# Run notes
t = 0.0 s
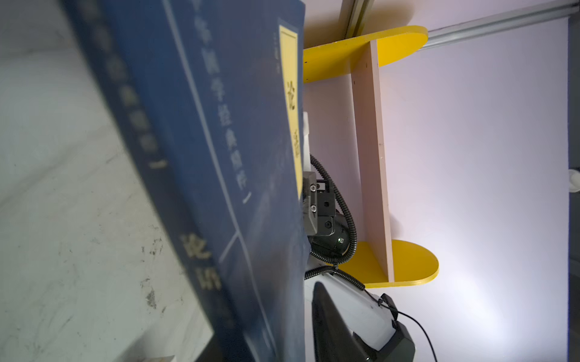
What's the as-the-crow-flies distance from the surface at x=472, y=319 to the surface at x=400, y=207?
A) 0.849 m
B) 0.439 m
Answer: B)
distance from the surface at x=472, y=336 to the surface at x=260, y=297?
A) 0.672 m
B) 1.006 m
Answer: B)
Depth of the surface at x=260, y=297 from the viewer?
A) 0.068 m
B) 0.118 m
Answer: A)
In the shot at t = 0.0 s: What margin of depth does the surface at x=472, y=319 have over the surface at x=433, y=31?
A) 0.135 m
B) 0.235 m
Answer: A)
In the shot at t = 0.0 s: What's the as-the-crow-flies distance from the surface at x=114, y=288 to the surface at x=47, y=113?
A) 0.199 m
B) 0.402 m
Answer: A)
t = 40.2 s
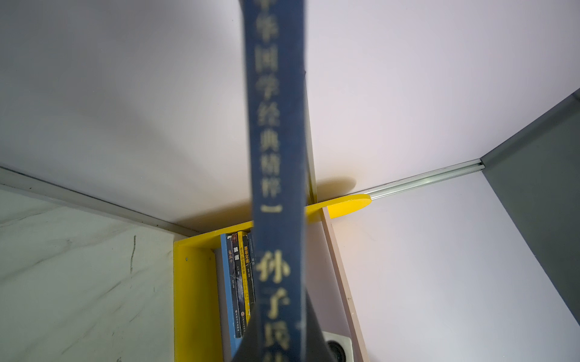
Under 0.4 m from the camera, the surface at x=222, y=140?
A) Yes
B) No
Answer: A)
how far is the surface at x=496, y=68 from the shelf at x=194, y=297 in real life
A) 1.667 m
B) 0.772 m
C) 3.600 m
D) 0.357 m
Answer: B)
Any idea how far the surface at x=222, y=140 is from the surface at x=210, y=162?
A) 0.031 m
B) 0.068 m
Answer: B)
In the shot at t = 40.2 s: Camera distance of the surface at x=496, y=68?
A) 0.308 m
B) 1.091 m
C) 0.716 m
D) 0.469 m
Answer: A)
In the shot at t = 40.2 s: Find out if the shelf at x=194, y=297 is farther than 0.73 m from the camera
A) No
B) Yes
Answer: A)
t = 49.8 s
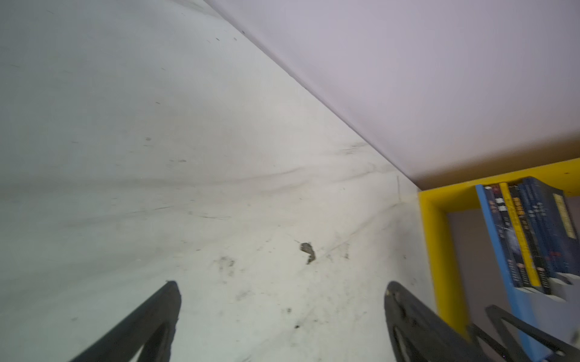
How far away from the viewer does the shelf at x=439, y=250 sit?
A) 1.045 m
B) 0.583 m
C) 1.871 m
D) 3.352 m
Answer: B)
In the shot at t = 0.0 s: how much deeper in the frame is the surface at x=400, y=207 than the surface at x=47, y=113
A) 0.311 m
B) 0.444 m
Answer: B)
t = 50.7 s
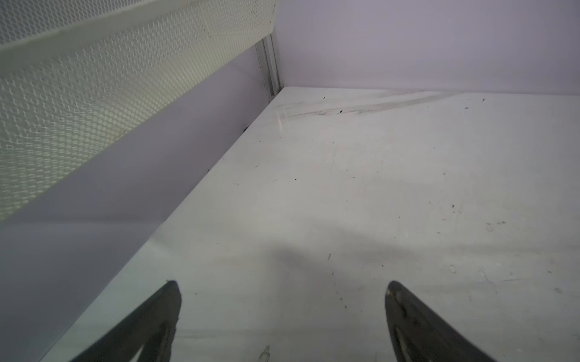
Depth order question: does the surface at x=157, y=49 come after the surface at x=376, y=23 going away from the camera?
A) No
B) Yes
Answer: A)
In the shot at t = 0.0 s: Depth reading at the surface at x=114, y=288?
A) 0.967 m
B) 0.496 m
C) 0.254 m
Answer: C)
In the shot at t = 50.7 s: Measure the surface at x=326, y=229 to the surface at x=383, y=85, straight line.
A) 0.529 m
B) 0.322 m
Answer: B)
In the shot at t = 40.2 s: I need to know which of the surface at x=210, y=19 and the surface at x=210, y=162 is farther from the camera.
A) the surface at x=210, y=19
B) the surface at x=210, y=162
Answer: B)
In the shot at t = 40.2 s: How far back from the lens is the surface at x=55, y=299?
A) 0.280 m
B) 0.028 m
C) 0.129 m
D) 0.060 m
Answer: A)
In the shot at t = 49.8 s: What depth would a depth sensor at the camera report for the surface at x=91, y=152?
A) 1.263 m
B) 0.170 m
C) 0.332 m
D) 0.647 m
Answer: B)
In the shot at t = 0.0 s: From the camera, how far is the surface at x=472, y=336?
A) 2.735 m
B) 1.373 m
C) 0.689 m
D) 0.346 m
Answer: C)
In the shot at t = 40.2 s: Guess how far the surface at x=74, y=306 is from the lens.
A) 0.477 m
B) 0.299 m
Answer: B)
